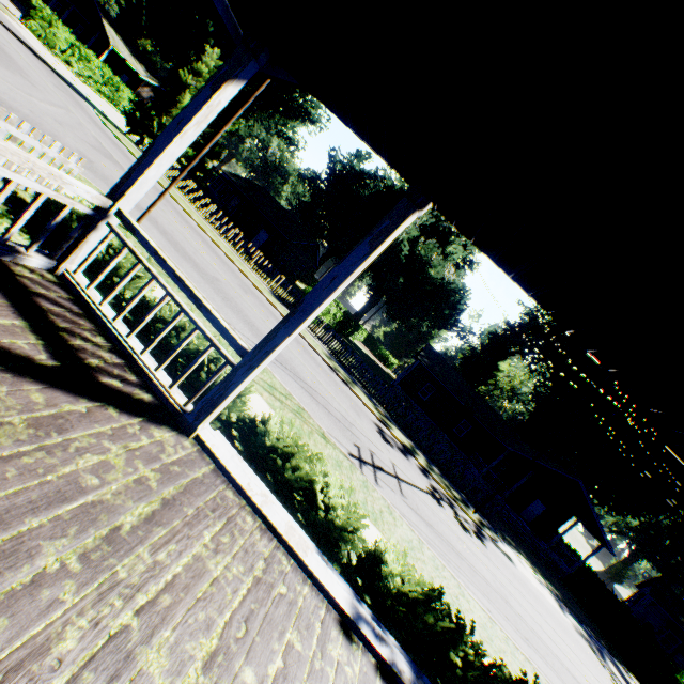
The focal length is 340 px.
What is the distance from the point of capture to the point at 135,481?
2717mm

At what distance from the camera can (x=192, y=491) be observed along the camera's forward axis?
311 centimetres

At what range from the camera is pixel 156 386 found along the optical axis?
376 centimetres

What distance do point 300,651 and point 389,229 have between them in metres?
3.72

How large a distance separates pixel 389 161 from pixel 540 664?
44.2 ft

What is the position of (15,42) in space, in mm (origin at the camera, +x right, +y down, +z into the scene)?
(-18482, -16970, 19359)

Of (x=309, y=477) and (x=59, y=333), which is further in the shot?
(x=309, y=477)

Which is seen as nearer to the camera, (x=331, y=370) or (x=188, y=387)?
(x=188, y=387)

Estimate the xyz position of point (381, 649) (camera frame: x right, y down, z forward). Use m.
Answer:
(0.38, 3.00, 3.33)

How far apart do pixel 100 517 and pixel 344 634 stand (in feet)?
8.08

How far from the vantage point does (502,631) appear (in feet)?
29.7

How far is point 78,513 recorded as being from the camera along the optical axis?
87.1 inches

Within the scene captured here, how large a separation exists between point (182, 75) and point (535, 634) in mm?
36280

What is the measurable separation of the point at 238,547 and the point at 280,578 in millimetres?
503

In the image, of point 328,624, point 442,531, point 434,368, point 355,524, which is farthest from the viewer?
point 434,368

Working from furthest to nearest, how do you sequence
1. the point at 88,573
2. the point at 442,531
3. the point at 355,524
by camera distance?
the point at 442,531
the point at 355,524
the point at 88,573

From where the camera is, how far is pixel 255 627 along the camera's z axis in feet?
8.45

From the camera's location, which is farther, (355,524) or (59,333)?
(355,524)

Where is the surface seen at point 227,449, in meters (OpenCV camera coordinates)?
(-1.29, 1.21, 3.84)

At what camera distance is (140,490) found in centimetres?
270

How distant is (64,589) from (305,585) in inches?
83.0

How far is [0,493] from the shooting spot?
6.46ft

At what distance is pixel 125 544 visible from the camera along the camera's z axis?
229 cm
